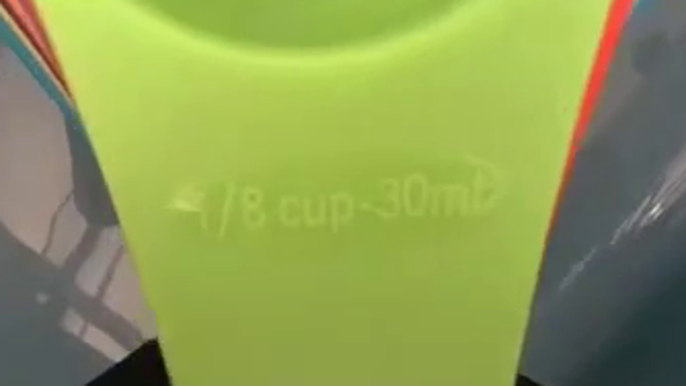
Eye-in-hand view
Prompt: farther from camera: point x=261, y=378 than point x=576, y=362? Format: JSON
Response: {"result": false}

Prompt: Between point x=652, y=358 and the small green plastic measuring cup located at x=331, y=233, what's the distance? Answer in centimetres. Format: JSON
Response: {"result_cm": 10.5}

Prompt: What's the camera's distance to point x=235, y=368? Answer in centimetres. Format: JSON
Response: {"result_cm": 6.6}

